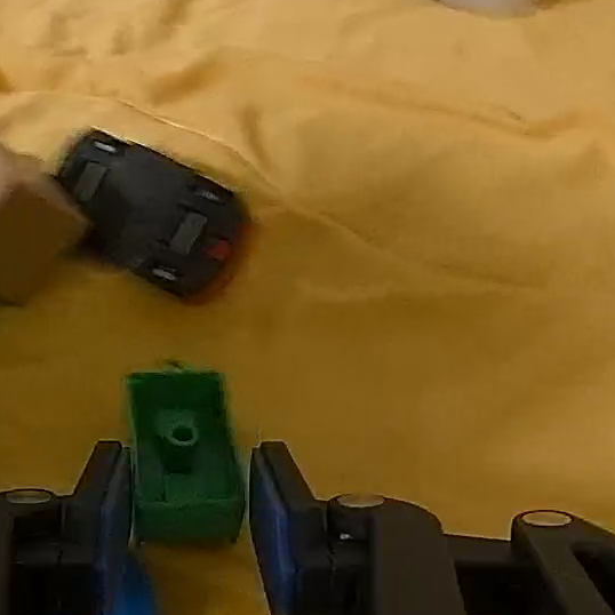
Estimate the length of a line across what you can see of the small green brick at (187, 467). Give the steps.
Real span ≈ 3.7 cm
Edges: (180, 365), (193, 545)
Apparent span = √((193 - 180)² + (545 - 365)²) = 180 px
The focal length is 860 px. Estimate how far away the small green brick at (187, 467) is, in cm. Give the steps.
Depth = focal length × real span / apparent span = 860 × 3.7 / 180 = 17.7 cm
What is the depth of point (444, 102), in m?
0.254
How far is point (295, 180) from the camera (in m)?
0.240
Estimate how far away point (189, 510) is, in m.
0.157
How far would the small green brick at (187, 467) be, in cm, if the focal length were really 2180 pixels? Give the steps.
Depth = focal length × real span / apparent span = 2180 × 3.7 / 180 = 44.8 cm
